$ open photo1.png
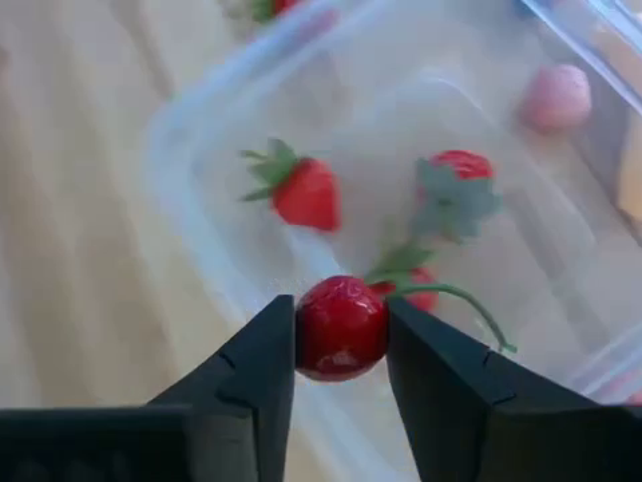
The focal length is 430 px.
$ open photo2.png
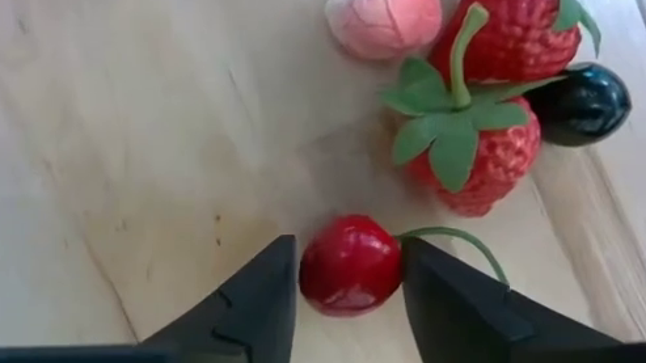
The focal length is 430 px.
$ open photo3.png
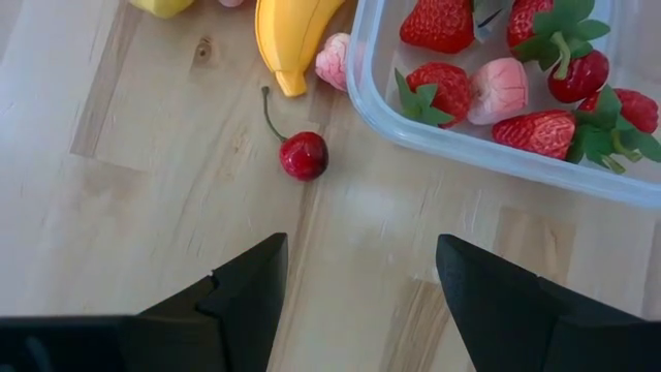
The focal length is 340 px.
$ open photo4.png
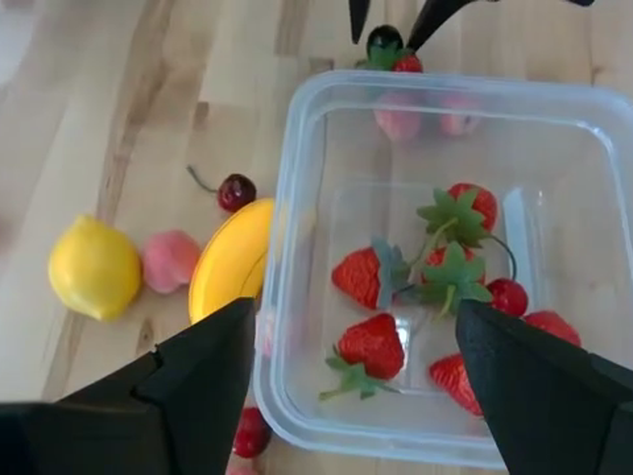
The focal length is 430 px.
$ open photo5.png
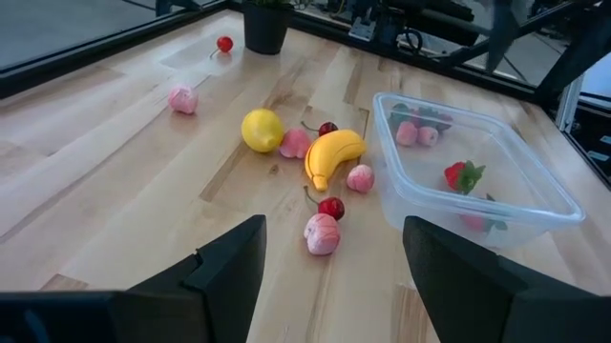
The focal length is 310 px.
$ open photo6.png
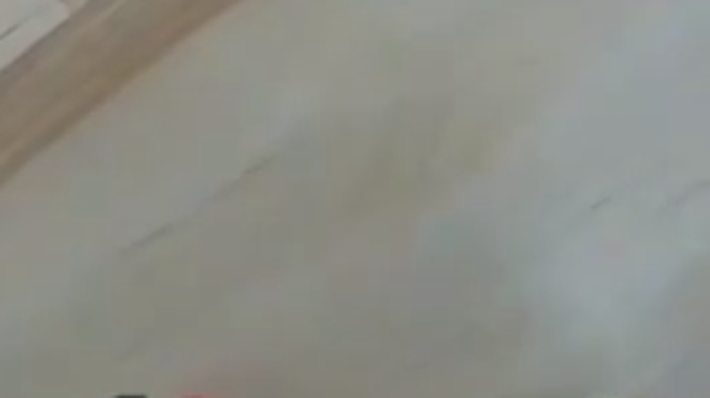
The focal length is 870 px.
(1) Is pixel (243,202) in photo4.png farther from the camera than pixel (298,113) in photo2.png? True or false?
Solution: true
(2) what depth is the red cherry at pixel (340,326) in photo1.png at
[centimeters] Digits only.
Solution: 9.6
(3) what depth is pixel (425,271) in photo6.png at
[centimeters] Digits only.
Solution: 20.4
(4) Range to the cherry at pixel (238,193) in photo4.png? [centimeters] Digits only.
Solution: 24.3
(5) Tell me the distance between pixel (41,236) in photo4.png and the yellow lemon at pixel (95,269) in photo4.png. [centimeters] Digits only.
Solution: 7.2
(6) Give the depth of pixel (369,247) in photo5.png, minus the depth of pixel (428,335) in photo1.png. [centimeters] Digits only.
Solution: 23.9
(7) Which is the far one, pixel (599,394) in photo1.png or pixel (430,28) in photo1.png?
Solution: pixel (430,28) in photo1.png
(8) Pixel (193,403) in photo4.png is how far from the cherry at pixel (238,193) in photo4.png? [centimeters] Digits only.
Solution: 18.5
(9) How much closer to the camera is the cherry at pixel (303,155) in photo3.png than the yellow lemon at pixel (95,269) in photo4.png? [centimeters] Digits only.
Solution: 5.5
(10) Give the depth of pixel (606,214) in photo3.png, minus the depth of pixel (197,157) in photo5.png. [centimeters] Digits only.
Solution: -18.6
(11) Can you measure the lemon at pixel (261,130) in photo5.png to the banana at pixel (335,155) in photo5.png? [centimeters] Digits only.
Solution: 9.7
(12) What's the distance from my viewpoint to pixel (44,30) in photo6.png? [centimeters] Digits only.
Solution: 20.9
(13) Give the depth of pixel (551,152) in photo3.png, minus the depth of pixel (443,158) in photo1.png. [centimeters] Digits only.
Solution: -5.0
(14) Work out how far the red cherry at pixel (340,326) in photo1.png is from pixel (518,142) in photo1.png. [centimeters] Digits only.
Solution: 16.5
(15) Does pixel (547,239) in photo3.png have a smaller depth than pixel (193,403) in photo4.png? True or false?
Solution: false
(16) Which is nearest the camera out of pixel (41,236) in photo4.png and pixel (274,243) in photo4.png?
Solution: pixel (274,243) in photo4.png
